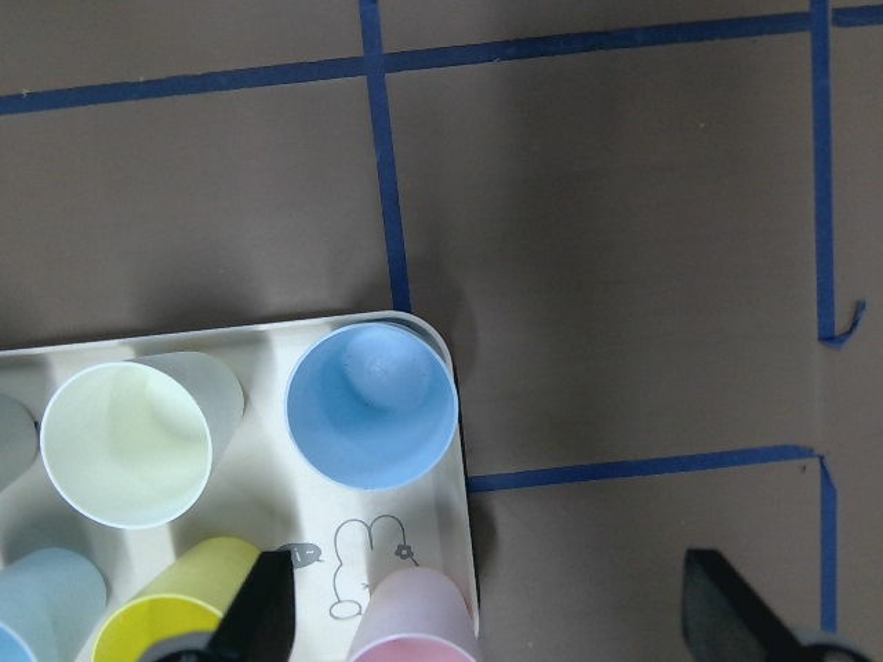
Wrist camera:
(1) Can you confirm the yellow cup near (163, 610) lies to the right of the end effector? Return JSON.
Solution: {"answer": false}
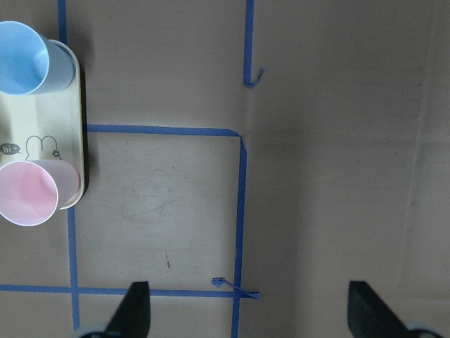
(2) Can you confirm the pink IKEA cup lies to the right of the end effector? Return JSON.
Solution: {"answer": false}
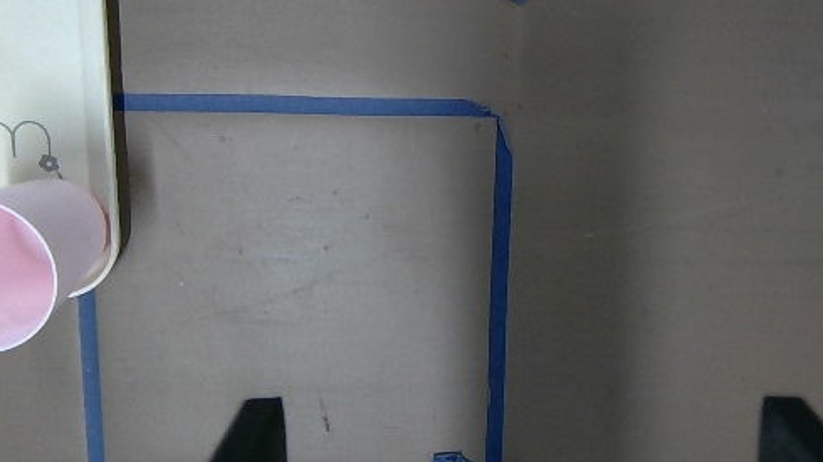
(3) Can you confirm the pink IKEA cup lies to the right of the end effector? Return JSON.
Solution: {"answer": false}
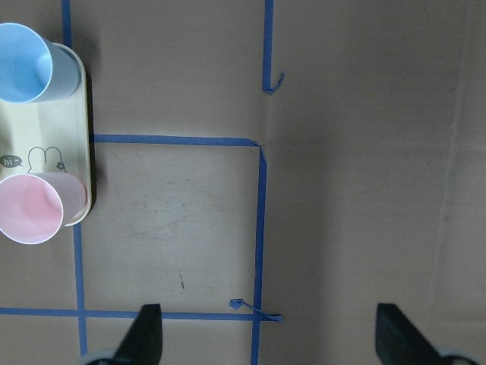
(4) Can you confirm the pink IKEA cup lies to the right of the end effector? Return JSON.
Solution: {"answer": false}
